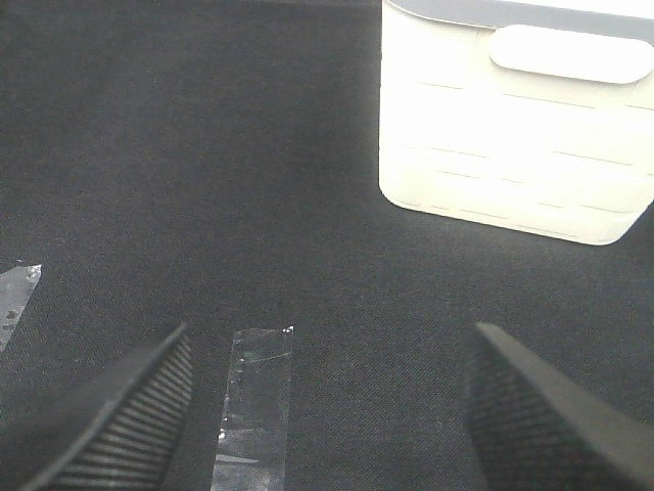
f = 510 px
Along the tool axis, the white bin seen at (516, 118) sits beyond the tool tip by 24 centimetres.
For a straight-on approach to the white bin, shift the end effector 13 centimetres to the right and 2 centimetres up.
